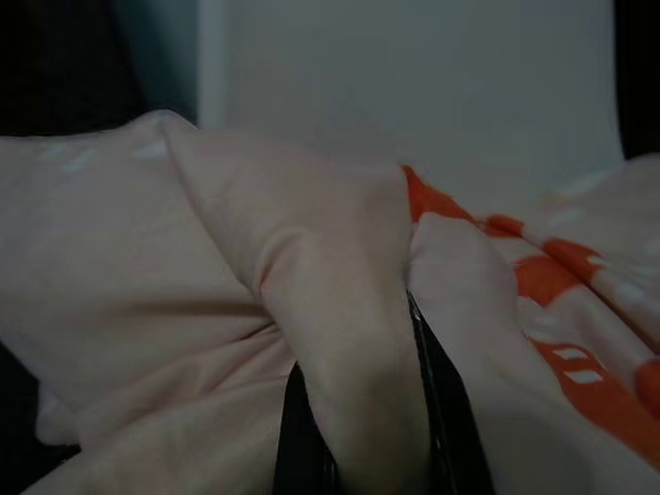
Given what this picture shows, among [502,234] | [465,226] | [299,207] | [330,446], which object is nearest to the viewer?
[330,446]

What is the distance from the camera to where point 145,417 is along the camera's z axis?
0.329ft

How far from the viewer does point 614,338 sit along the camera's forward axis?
18.5 cm

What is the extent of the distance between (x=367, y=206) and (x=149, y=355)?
0.241ft

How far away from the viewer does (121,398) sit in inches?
4.43

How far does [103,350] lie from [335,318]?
0.274 ft

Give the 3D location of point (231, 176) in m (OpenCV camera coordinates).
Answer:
(-0.027, -0.018, 0.110)

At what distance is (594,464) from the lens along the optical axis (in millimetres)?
87

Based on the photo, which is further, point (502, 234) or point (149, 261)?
point (502, 234)

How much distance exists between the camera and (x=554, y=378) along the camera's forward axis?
0.344 ft

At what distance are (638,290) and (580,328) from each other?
3.4cm

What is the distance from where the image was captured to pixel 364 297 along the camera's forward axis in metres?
0.07

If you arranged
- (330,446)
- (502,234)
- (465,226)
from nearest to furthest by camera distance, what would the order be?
1. (330,446)
2. (465,226)
3. (502,234)

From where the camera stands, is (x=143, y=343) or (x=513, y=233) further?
(x=513, y=233)

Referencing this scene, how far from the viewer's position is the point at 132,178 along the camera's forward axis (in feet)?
0.45

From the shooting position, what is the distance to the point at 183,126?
0.14 m

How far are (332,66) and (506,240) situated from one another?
0.568 feet

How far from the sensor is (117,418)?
109 millimetres

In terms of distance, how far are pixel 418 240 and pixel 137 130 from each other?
10.7 cm

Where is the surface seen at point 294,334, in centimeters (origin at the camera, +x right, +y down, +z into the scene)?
(-0.7, 1.5, 7.0)

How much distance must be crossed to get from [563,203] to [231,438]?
1.186 ft

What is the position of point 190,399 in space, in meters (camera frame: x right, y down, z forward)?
(-0.035, 0.038, 0.102)

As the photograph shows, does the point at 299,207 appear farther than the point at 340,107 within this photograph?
No
